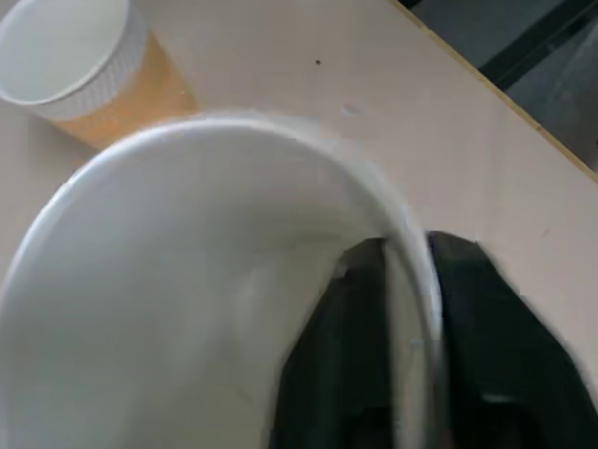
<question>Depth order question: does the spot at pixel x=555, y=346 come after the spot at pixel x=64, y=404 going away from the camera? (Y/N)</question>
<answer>N</answer>
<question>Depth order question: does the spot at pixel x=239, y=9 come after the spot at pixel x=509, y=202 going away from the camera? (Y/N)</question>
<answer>Y</answer>
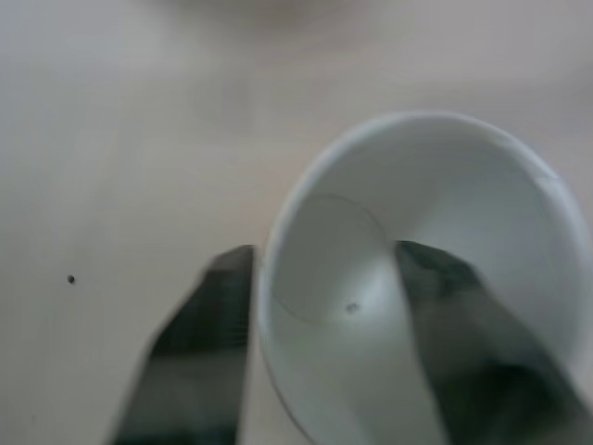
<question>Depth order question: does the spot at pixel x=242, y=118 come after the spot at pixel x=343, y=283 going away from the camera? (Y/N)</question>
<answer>Y</answer>
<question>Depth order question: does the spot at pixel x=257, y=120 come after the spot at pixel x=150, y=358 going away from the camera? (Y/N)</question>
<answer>Y</answer>
